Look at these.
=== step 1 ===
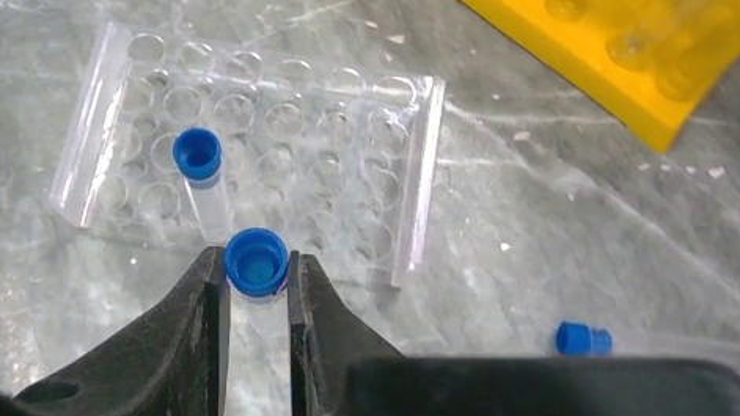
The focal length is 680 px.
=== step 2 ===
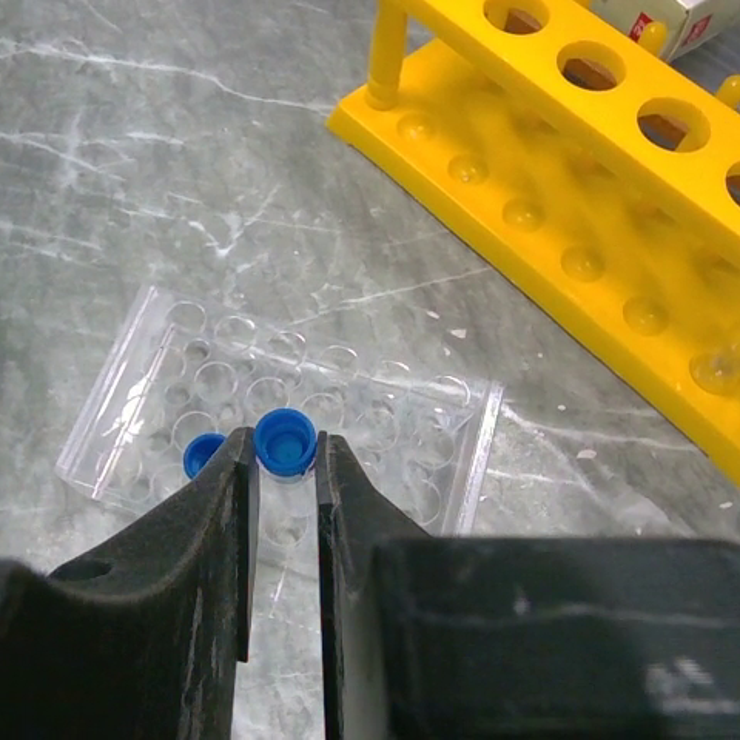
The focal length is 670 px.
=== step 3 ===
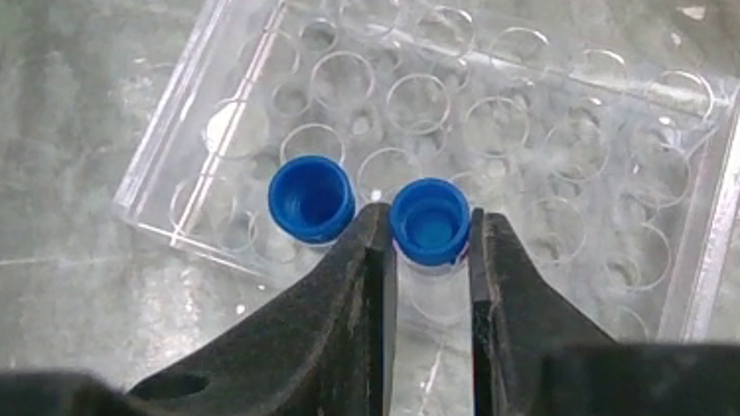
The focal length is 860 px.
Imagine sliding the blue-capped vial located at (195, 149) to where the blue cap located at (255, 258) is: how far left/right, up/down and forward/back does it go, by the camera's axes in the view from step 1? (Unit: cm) right 1.9 centimeters, then down 2.5 centimeters, then back 5.4 centimeters
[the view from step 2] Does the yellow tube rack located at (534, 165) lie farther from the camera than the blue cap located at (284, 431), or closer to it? farther
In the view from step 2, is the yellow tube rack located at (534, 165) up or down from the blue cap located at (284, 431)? up
